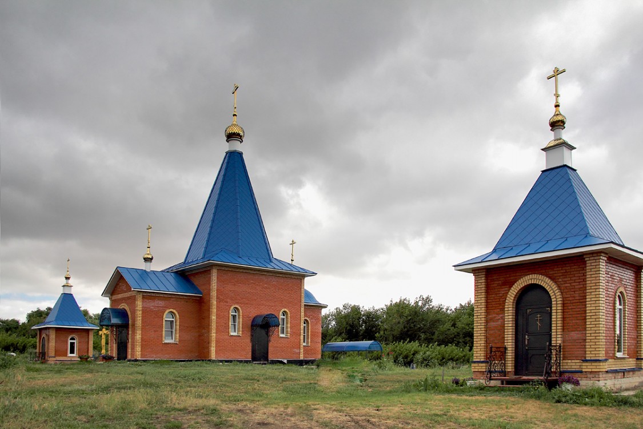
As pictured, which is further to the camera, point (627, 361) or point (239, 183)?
point (239, 183)

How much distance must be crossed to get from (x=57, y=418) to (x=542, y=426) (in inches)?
269

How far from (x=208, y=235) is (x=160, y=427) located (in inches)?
644

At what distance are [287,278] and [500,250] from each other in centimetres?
1260

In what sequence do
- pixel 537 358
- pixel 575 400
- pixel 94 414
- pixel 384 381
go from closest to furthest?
1. pixel 94 414
2. pixel 575 400
3. pixel 537 358
4. pixel 384 381

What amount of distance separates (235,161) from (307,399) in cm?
1650

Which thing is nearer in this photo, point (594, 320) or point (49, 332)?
point (594, 320)

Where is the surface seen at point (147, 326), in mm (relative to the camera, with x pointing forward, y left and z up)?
(21188, 6566, -4230)

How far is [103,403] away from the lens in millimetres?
9164

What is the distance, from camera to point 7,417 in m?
7.77

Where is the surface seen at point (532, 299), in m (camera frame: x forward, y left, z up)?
(12.66, -4.76, -1.91)

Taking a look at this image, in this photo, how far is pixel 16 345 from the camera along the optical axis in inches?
1362

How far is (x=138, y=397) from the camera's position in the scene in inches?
381

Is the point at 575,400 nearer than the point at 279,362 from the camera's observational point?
Yes

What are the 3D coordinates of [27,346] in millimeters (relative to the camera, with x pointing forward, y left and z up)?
(34562, 18052, -8130)

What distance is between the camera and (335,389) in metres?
12.5

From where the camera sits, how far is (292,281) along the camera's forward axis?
24688 mm

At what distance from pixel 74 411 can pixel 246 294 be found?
14.4 meters

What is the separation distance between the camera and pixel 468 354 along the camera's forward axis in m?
27.6

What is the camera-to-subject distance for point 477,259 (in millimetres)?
13641

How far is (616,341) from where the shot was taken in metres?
12.1

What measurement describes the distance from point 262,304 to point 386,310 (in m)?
17.7

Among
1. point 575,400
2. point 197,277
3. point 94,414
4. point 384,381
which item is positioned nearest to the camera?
point 94,414
